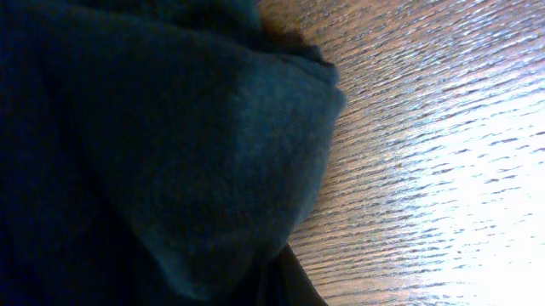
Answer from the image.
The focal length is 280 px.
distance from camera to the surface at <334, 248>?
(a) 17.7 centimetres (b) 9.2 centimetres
b
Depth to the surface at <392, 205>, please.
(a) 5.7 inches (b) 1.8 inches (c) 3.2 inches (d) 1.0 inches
c
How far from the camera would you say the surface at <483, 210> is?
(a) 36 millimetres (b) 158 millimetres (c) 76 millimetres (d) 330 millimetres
c
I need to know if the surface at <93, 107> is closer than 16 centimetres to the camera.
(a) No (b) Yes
b
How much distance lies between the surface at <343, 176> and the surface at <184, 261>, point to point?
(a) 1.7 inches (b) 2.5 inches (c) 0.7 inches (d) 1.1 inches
b
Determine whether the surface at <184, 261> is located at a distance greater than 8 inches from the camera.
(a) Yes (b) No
b
